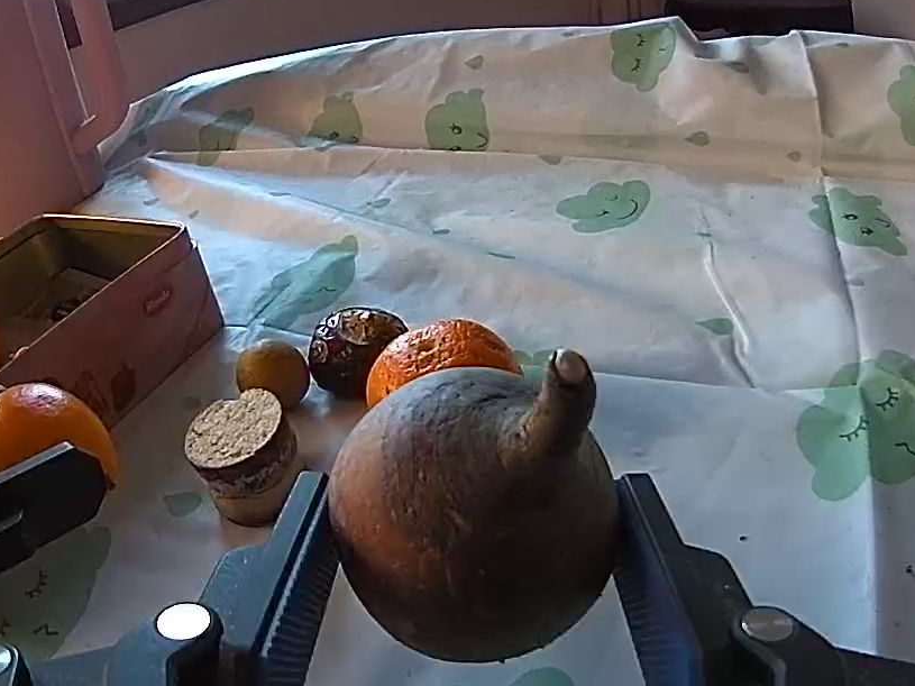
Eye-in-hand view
gripper aperture needed for the large brown stemmed fruit? (Unit: cm)
=> about 4.3 cm
Which is closer to the camera if you compare the large brown stemmed fruit and the small cork-topped jar @ (239, 440)?
=> the large brown stemmed fruit
